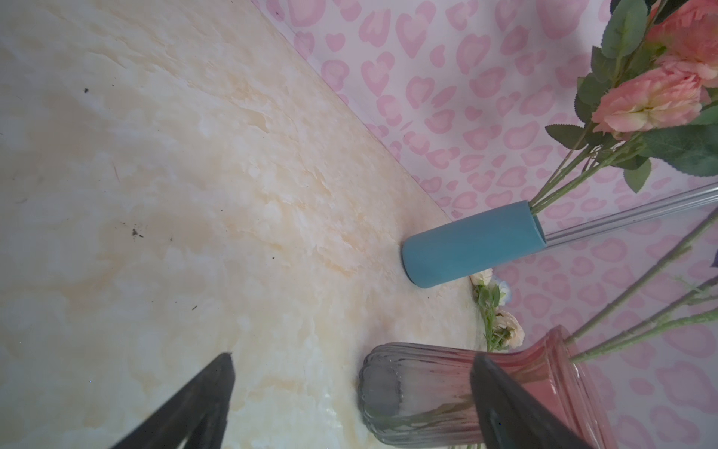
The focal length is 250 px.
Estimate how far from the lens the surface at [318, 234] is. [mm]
352 millimetres
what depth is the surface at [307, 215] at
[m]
0.348 metres
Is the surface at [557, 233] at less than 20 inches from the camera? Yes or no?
no
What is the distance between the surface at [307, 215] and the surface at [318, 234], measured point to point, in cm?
3.0 centimetres
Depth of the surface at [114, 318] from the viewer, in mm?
179 millimetres
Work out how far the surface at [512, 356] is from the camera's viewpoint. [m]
0.233 metres
